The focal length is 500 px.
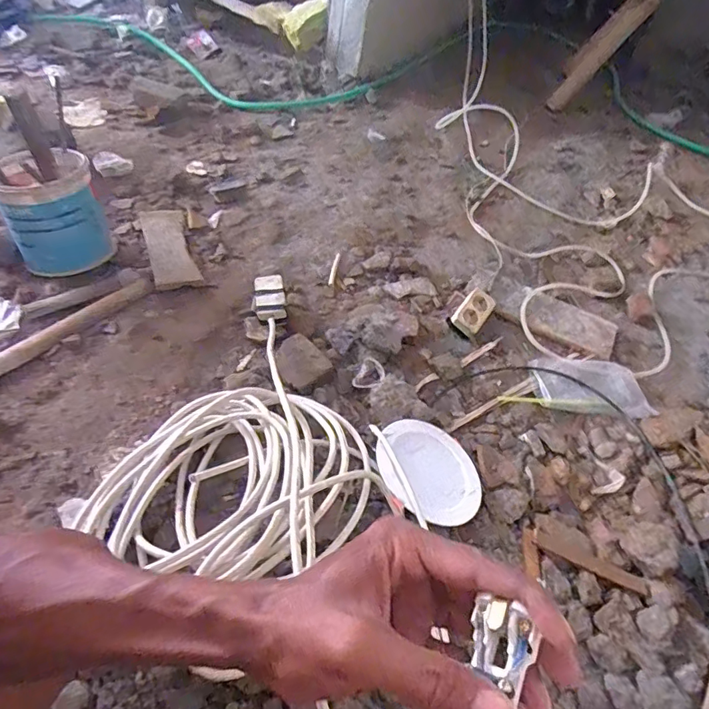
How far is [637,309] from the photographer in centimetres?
115.1

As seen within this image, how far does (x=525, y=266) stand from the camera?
1.210 meters

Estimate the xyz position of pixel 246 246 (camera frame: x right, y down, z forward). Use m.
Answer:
(-0.242, -0.243, 1.127)

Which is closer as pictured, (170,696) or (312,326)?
(170,696)

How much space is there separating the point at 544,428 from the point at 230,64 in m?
1.651

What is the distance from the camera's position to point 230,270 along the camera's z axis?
1092 mm

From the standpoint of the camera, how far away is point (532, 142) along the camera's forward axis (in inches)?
60.95

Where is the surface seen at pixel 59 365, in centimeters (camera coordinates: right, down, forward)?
(-50.6, 1.9, 86.0)

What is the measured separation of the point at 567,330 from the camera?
41.33 inches

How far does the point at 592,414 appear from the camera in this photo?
92.9 cm

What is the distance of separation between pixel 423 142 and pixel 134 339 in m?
1.041

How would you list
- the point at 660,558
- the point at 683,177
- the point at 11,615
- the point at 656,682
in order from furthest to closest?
the point at 683,177, the point at 660,558, the point at 656,682, the point at 11,615

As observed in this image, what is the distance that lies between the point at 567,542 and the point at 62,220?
101.5cm

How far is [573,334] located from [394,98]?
3.358ft

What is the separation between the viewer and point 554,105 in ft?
5.676

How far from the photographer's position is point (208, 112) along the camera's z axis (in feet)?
5.028

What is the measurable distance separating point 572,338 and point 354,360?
1.514 ft

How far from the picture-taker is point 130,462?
72.8 centimetres

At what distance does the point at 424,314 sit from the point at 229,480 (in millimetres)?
532

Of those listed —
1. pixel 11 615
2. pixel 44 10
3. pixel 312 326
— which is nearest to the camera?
pixel 11 615

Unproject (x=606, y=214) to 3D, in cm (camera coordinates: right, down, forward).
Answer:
(70.0, -38.8, 139.4)

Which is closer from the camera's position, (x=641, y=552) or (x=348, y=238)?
(x=641, y=552)
